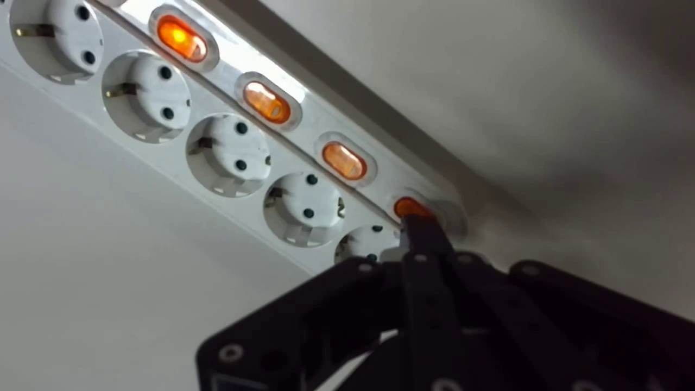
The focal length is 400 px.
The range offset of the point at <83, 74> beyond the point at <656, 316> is 3.4 inches.
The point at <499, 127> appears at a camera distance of 8.0 inches.
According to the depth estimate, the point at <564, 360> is 3.0 inches from the camera.
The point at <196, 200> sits 9.2 inches from the camera.
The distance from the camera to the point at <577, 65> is 7.4 inches.
